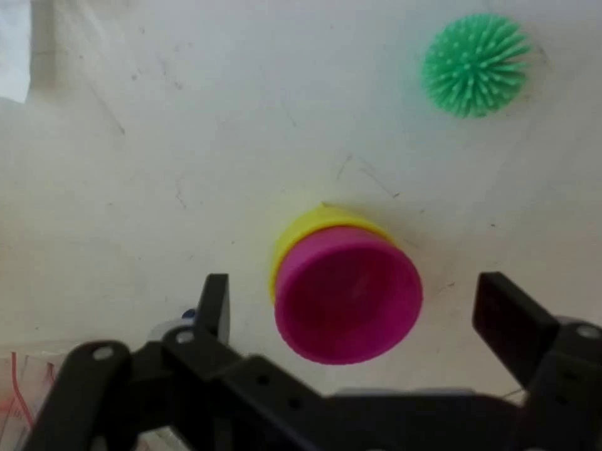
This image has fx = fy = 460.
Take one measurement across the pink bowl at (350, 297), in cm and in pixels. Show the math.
True size ≈ 5.7 cm
Opposite edges: (283, 340), (392, 240)
Apparent size = √((392 − 283)² + (340 − 240)²) = 148 px
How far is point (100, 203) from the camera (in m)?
0.209
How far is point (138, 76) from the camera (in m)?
0.187
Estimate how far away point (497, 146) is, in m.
0.214
